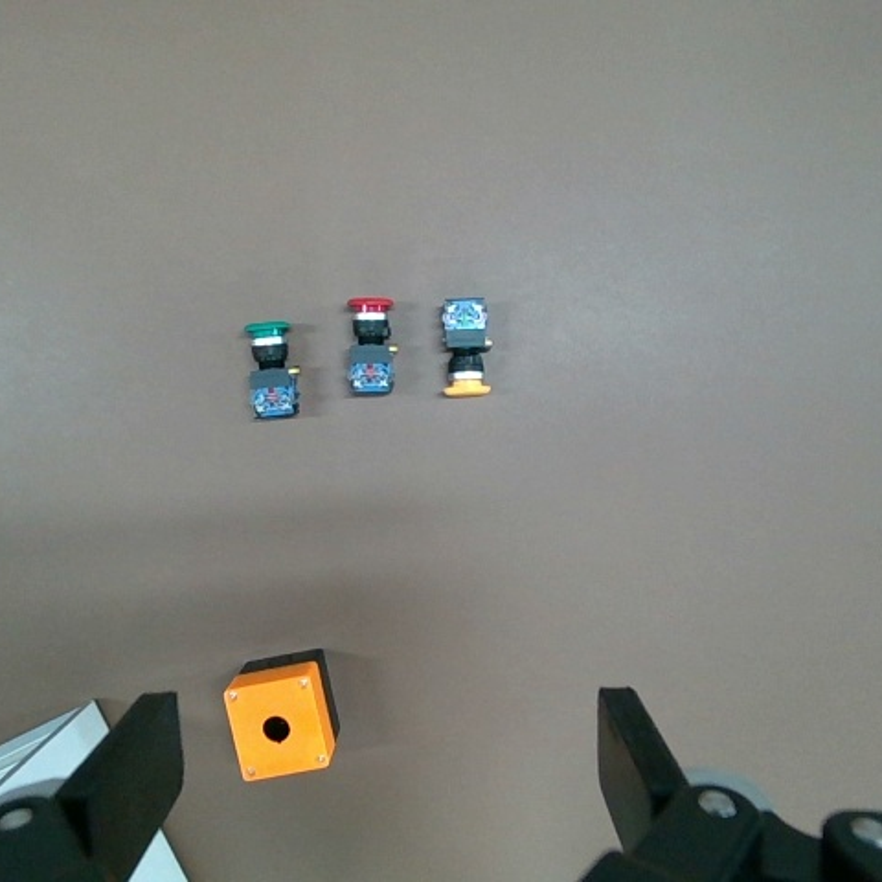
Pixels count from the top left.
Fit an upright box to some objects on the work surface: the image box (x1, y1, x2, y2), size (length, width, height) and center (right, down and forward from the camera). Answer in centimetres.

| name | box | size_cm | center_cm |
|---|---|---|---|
| orange box | [224, 649, 340, 781] | [8.6, 8.3, 6.3] | [-12.7, 22.3, 59.6] |

